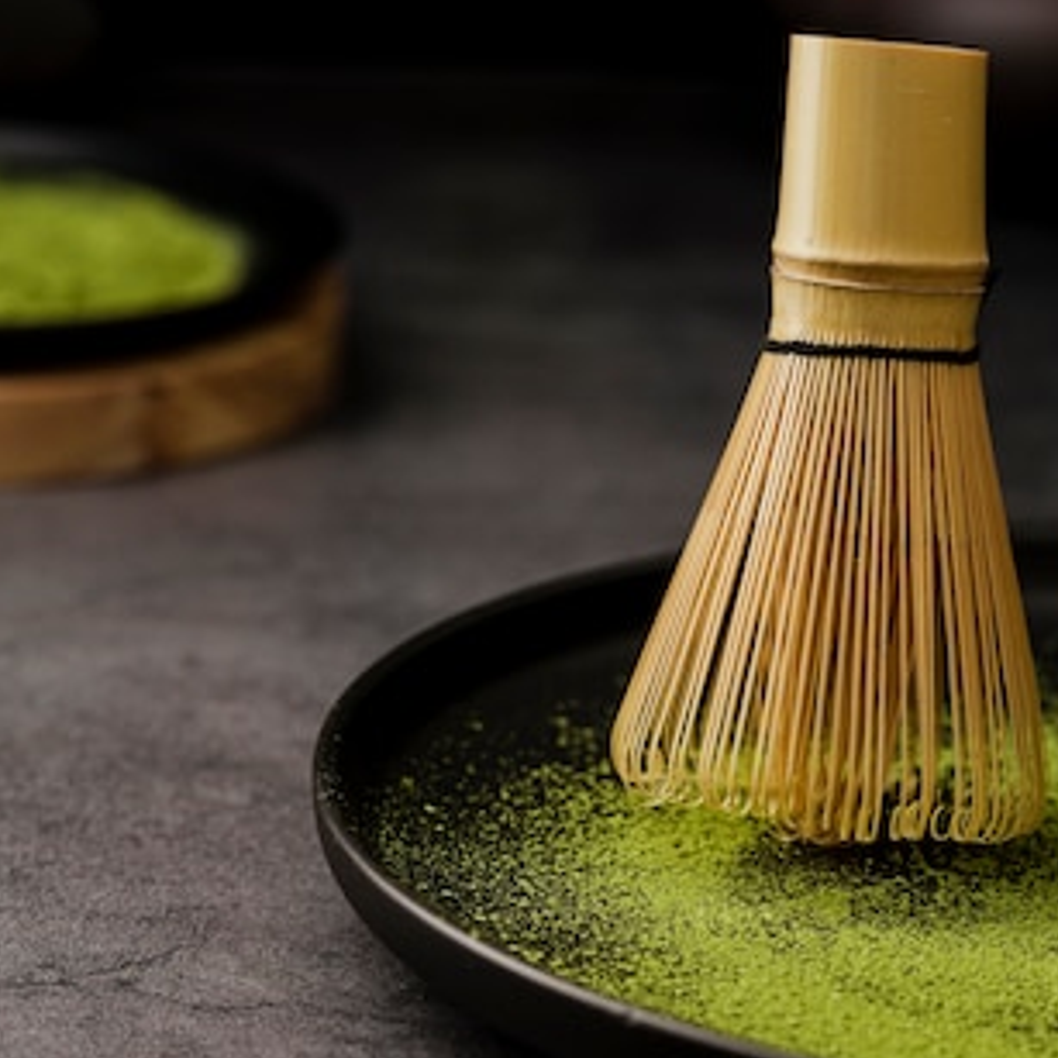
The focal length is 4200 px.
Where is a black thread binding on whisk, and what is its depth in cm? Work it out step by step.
Position in the image: (870, 349)
Edge pixels: (763, 346), (980, 356)
Size in the image = √((980 - 763)² + (356 - 346)²) = 217 px
True size ≈ 2.9 cm
Distance from the camera = focal length · true size / size in the image = 4200 · 2.9 / 217 = 56.1 cm
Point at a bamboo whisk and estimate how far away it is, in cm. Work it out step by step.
Position in the image: (859, 497)
Edge pixels: (825, 842), (894, 43)
Size in the image = √((894 - 825)² + (842 - 43)²) = 802 px
True size ≈ 10.7 cm
Distance from the camera = focal length · true size / size in the image = 4200 · 10.7 / 802 = 56.0 cm
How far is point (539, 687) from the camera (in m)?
0.639
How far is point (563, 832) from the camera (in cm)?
58.7
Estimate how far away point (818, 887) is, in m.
0.569
